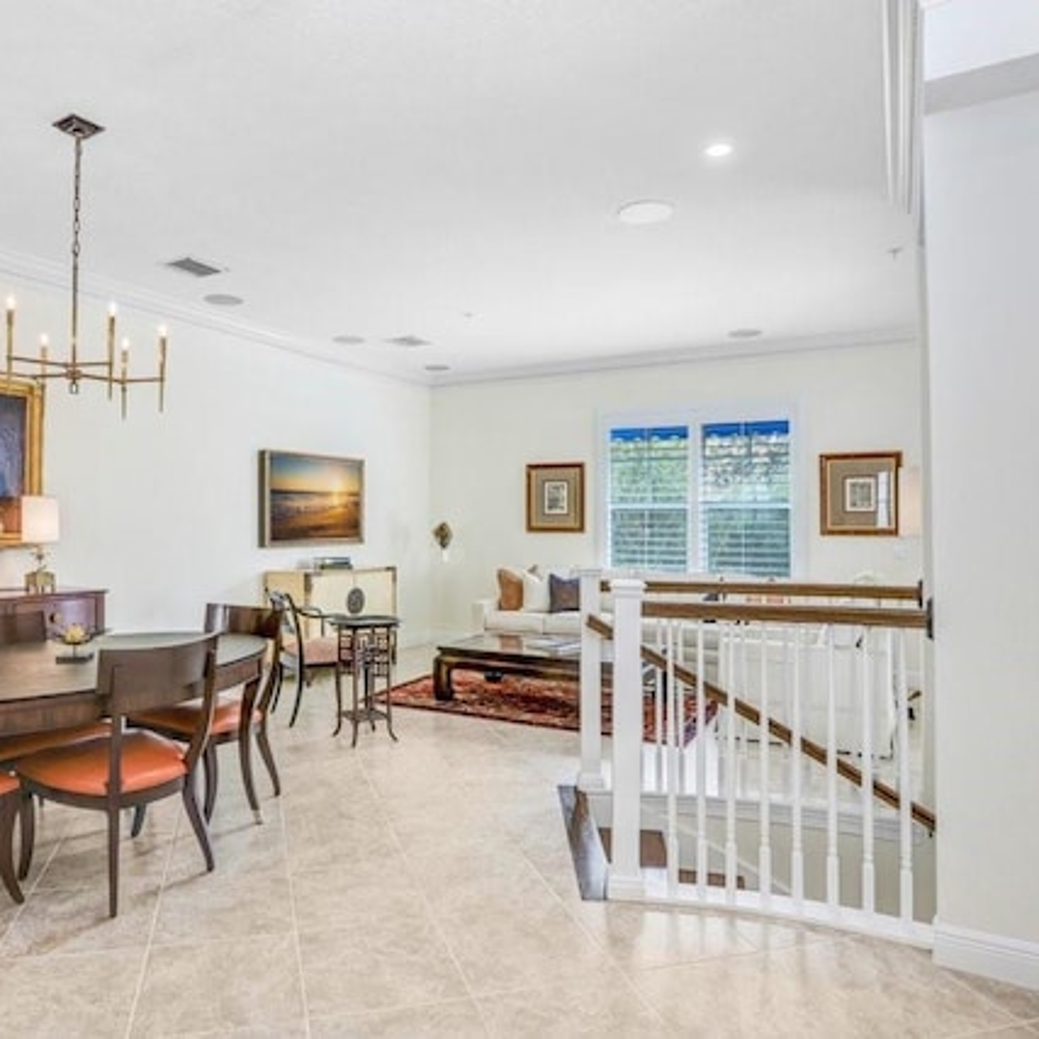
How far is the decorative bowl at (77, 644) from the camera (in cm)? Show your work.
Opposite edges: (54, 655), (96, 655)
Physical size ≈ 16.3 cm
Size in pixels = 96 − 54 = 42 px
Focal length ≈ 800 px
Distance = focal length × physical size ÷ size in pixels = 800 × 16.3 ÷ 42 = 310.5 cm
